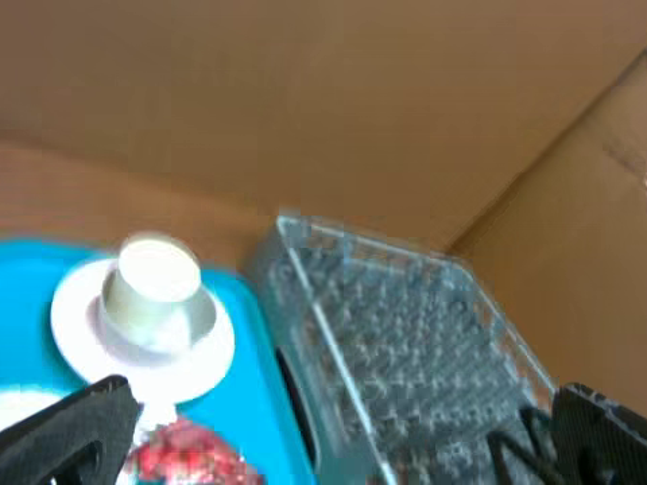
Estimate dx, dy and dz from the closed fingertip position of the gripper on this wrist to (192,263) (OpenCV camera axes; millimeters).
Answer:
(-137, -13, 358)

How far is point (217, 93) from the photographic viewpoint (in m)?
0.632

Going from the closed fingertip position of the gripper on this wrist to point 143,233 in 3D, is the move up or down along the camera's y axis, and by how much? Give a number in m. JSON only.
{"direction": "up", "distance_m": 0.045}

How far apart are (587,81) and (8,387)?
1.007 metres

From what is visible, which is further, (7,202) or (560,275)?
(560,275)

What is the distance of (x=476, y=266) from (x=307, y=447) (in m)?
0.712

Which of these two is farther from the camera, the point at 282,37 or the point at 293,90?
the point at 293,90

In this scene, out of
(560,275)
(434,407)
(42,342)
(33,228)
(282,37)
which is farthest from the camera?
(560,275)

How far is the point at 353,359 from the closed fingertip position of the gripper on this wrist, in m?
0.478

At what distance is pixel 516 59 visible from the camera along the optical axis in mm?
747

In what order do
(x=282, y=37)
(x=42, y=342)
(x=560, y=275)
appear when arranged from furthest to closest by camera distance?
(x=560, y=275)
(x=282, y=37)
(x=42, y=342)

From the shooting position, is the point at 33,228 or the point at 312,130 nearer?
the point at 33,228

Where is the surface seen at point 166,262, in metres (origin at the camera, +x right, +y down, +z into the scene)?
(-0.154, 0.019, 0.438)

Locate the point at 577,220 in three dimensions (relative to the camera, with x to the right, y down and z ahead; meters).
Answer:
(0.544, -0.048, 0.906)

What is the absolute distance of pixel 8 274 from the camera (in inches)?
17.02

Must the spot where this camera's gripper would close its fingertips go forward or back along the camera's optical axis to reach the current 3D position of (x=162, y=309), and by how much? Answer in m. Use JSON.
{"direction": "forward", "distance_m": 0.319}

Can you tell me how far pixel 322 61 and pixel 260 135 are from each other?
14.9 cm

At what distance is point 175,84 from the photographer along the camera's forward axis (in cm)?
60.6

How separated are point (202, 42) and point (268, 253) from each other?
11.44 inches

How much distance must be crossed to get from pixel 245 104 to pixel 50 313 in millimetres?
385

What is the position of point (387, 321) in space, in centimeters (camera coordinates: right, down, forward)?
(9.7, 11.9, 65.8)

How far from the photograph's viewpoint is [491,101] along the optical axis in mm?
796

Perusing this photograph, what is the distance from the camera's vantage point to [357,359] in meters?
0.562

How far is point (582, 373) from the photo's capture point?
0.849 metres

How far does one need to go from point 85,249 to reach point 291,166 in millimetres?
370

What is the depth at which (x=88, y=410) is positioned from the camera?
0.265 feet

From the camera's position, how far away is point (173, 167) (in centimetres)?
69.6
